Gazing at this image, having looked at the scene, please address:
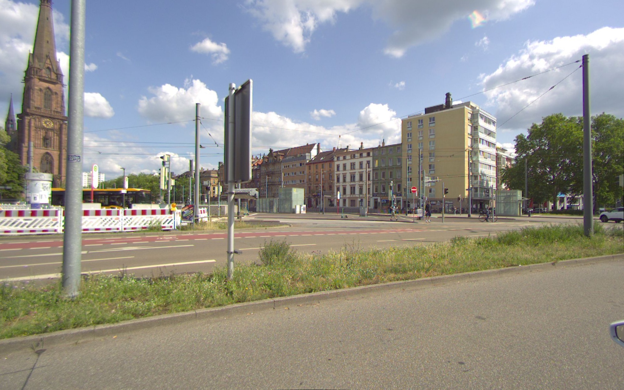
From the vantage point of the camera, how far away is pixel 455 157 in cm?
7148

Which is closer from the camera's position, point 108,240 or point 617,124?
point 108,240

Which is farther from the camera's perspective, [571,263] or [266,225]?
[266,225]

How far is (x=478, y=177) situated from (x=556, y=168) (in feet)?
57.9

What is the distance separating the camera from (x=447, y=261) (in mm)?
7460

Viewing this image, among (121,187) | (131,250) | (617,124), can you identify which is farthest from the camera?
(617,124)

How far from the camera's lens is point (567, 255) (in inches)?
331

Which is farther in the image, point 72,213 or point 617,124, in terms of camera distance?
point 617,124

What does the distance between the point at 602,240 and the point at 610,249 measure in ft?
6.06

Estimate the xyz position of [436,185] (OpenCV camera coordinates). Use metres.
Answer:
(28.40, -2.61, 74.59)

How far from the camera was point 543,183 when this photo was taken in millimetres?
73572

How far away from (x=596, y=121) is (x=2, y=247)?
89.4 meters

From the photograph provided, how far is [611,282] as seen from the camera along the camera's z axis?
5992 millimetres

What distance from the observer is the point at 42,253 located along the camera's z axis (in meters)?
8.74

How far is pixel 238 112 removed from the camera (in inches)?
219

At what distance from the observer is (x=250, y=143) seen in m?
5.24

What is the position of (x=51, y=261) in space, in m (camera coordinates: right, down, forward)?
(-6.29, 1.47, 7.65)

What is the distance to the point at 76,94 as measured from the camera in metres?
4.35

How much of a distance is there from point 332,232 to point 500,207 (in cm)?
4990

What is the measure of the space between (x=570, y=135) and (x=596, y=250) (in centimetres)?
6406

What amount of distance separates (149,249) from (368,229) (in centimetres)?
1167

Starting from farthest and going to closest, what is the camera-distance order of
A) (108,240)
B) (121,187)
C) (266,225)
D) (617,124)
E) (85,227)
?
(617,124)
(121,187)
(266,225)
(85,227)
(108,240)

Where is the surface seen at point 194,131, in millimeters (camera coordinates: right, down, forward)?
(-7098, -3783, 19006)
